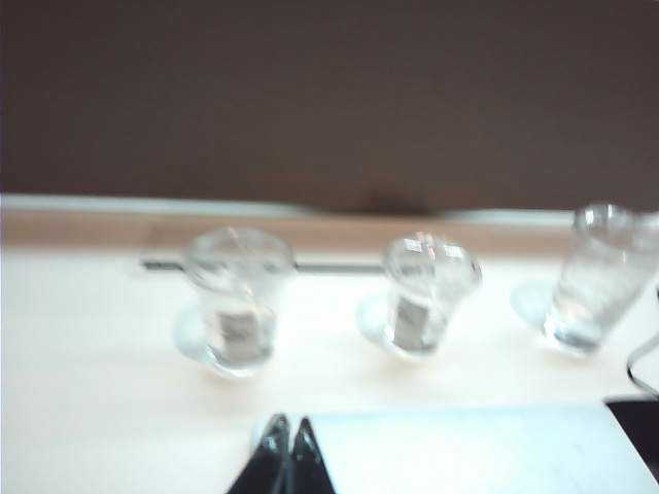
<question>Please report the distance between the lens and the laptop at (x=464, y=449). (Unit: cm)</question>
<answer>39.5 centimeters</answer>
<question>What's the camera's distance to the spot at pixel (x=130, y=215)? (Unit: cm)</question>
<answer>68.6 centimeters</answer>
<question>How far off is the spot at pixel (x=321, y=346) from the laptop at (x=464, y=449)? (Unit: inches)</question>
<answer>7.0 inches</answer>
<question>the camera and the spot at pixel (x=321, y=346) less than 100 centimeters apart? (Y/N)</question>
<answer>Y</answer>
